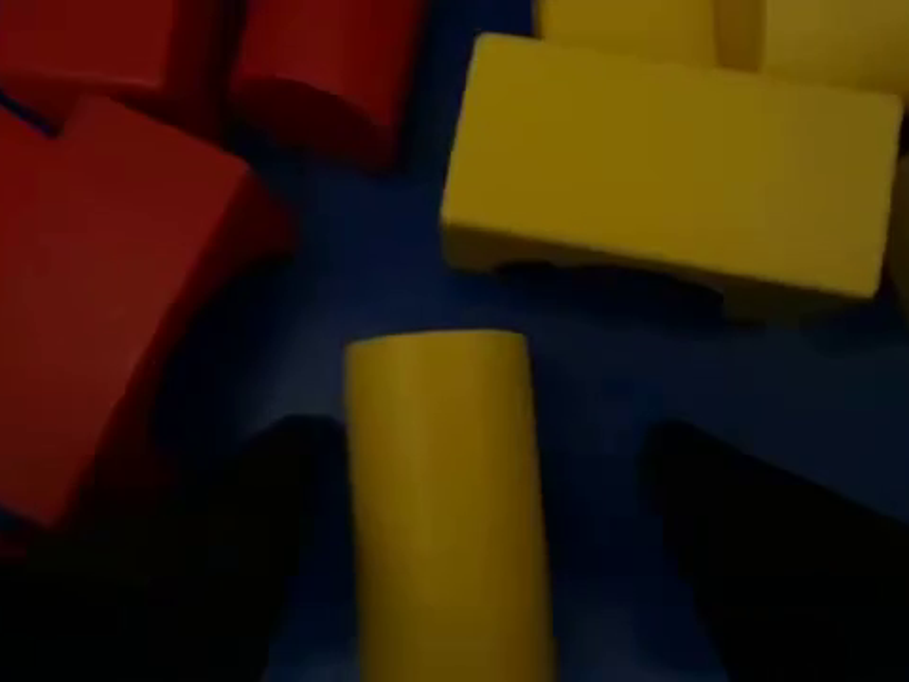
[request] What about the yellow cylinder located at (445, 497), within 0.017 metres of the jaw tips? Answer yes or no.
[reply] No
